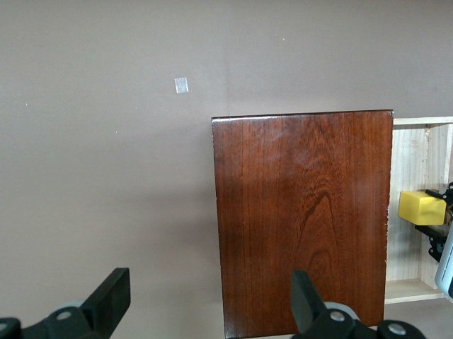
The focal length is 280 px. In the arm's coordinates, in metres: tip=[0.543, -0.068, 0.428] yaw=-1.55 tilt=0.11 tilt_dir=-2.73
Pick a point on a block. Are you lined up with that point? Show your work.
Block: at (420, 207)
Going straight down, the gripper lands at: (214, 187)
Error right in the picture ≈ 0.344 m
Error up in the picture ≈ -0.057 m
Picture right, in the arm's axes = (cos(yaw), sin(yaw)) = (cos(-1.55), sin(-1.55)) = (0.021, -1.000)
Picture up, in the arm's axes = (-sin(yaw), cos(yaw)) = (1.000, 0.021)
Move = error right * picture right + error up * picture up = 0.344 * (0.021, -1.000) + (-0.057) * (1.000, 0.021) = (-0.050, -0.345) m
Target = tip + move = (0.543, -0.068) + (-0.050, -0.345) = (0.493, -0.413) m
Length of the move = sqrt((-0.050)^2 + (-0.345)^2) = 0.349 m
Lined up (within 0.02 m)? 0.349 >= 0.02, so no
